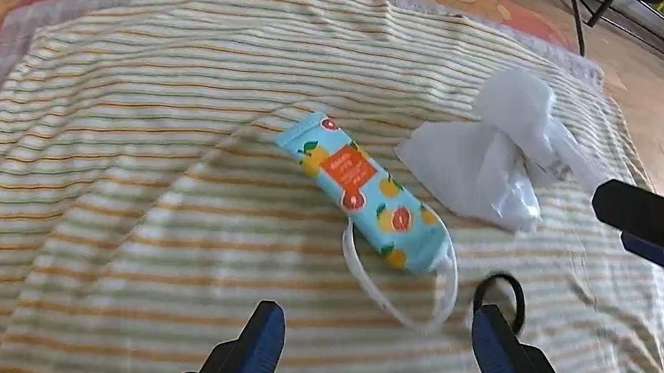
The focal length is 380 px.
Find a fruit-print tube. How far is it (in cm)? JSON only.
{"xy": [402, 229], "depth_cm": 18.5}
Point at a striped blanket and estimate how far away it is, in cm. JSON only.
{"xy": [135, 213], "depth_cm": 15.9}
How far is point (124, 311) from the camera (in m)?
0.139
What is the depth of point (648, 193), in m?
0.114
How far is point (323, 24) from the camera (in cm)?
26.3
